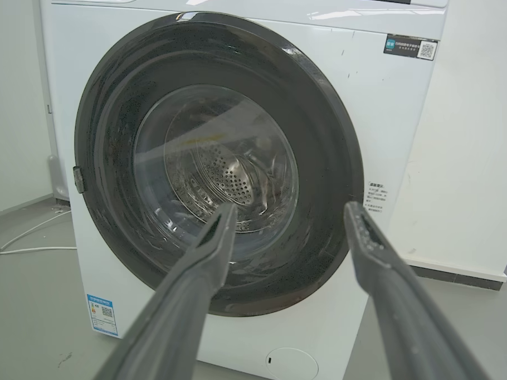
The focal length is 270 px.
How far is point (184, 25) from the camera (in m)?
0.370
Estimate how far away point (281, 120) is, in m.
0.400
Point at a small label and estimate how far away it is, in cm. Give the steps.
Location: (408, 46)
Endpoints: (385, 42), (435, 50)
Size in pixels = sqrt((435 - 385)^2 + (50 - 42)^2) = 51 px
True size: about 6.7 cm
Depth = focal length * true size / size in pixels = 270 * 6.7 / 51 = 35.5 cm
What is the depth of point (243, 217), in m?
0.535
